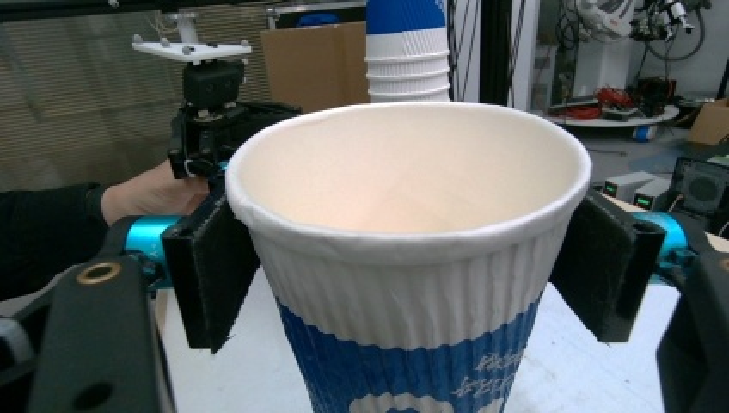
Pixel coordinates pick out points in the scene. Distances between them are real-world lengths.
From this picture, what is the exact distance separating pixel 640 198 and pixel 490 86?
0.798 m

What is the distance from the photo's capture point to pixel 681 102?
8.634 feet

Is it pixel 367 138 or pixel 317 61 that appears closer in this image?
pixel 367 138

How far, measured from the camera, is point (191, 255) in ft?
0.232

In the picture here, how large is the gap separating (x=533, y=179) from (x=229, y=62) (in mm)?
300

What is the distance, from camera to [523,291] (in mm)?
67

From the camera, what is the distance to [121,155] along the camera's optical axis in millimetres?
2106

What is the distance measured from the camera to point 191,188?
0.332 meters

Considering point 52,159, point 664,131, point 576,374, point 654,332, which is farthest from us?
point 664,131

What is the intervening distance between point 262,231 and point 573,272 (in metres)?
0.071

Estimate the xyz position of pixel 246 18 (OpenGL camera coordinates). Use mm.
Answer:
(-632, 1005, -1991)

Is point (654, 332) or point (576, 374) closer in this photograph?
point (576, 374)

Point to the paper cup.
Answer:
(404,284)

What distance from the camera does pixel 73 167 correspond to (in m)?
2.064

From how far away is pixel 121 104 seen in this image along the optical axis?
200.0cm

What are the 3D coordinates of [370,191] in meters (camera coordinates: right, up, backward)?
(0.002, 0.004, -0.120)

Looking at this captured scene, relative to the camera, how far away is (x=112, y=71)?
1935 mm

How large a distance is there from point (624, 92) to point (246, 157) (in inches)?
127.27
